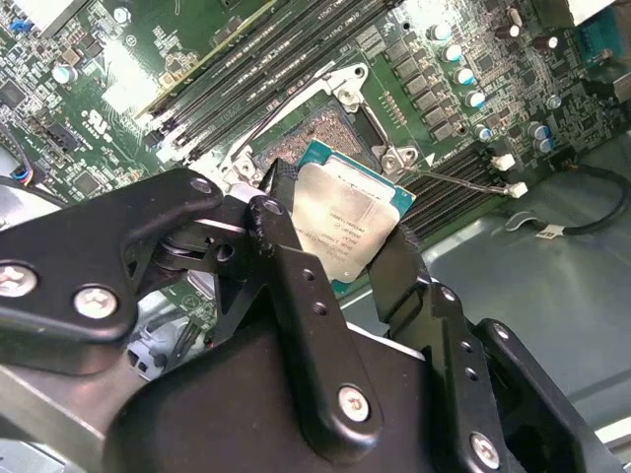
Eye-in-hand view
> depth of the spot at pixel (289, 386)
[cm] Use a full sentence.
The camera is separated from the spot at pixel (289, 386) by 6.9 centimeters.
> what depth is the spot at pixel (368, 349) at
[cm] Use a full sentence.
The distance between the lens and the spot at pixel (368, 349) is 8.8 centimeters.
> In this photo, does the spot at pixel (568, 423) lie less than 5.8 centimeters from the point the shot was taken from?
nope
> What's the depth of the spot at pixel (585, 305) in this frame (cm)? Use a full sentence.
The spot at pixel (585, 305) appears at a camera distance of 17.1 centimeters.
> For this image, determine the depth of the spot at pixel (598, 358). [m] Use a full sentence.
The spot at pixel (598, 358) lies at roughly 0.151 meters from the camera.
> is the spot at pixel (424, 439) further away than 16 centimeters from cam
nope
